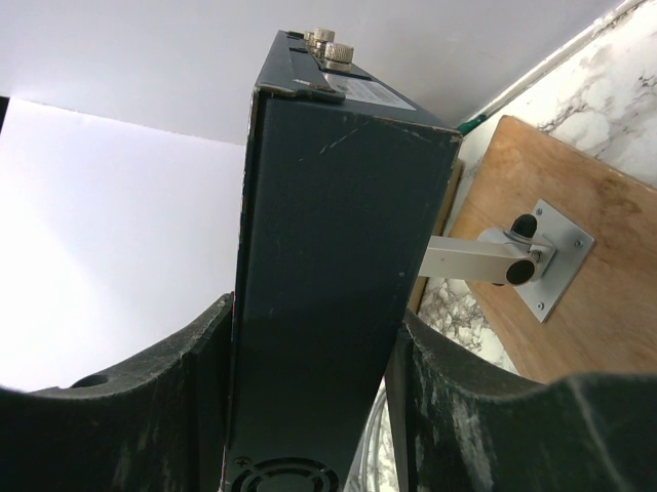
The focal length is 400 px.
please estimate depth for the spot at pixel (458,477)
[mm] No need to be exact. Don't use digits. Seventy millimetres
The spot at pixel (138,431) and the spot at pixel (231,378): which is further from the camera? The spot at pixel (231,378)
Can you tell me whether the spot at pixel (206,38) or the spot at pixel (355,15) is closer to the camera? The spot at pixel (355,15)
How far back from the lens is the spot at pixel (508,69)? [mm] No need to be exact. Don't use digits. Five hundred sixty-five millimetres
What's the range from the camera to the spot at pixel (232,17)? [mm] No need to be exact. Don't use digits. Five hundred fifty-seven millimetres
